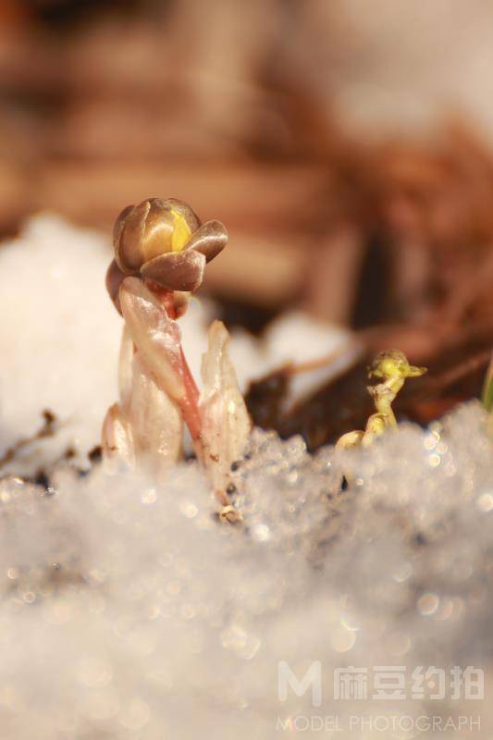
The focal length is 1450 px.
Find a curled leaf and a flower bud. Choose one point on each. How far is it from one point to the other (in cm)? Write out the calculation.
Curled leaf: at (222, 410), depth ~ 19.0 cm
Flower bud: at (152, 231), depth ~ 18.3 cm
Difference across the image ~ 2.4 cm
Depth difference = 19.0 - 18.3 = 0.7 cm
Straight-line distance = sqrt(difference across the image**2 + depth difference**2) = sqrt(2.4**2 + 0.7**2) = 2.5 cm
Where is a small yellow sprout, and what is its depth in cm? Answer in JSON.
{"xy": [382, 396], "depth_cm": 19.0}
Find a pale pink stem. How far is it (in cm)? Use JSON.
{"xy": [188, 379], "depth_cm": 19.0}
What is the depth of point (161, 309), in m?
0.188
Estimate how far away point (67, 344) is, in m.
0.245
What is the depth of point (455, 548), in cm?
19.0
